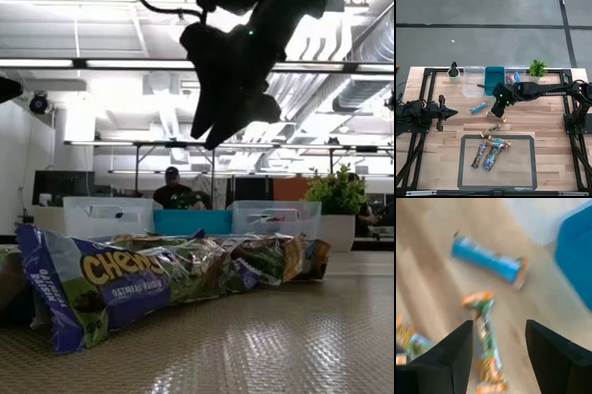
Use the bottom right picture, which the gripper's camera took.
### how much to move the arm left or right and up or down so it lines up with the green-brown bar @ (x=485, y=340)
Report lengths in meters.
In the wrist camera view, aligning the jaws with the green-brown bar @ (x=485, y=340) takes a move of 0.008 m to the left and 0.076 m down.

### How far do I shift left or right to line up with the blue bar @ (x=488, y=255) in meters?
Centering the tool tip on the blue bar @ (x=488, y=255) calls for a sideways translation of 0.004 m to the left.

### I want to know how far the green-brown bar @ (x=485, y=340) is from the camera. Report lengths in meters.
Measured from the camera, the green-brown bar @ (x=485, y=340) is 0.224 m away.

### Before grasping, in my camera's picture, do I need to go up or down to point straight at the blue bar @ (x=488, y=255)?
For the jaws to point directly at the blue bar @ (x=488, y=255), the camera frame direction is up.

